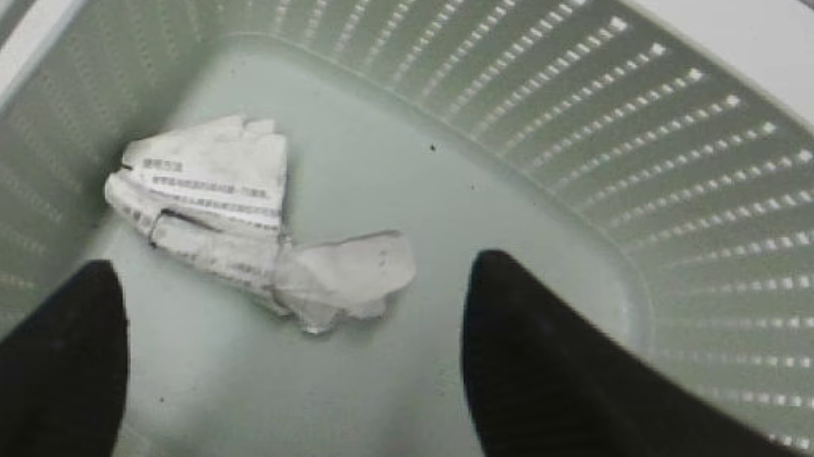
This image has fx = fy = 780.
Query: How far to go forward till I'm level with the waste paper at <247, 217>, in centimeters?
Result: 8.9
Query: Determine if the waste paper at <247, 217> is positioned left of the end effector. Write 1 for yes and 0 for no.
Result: 1
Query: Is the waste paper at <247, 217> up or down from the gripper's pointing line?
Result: down
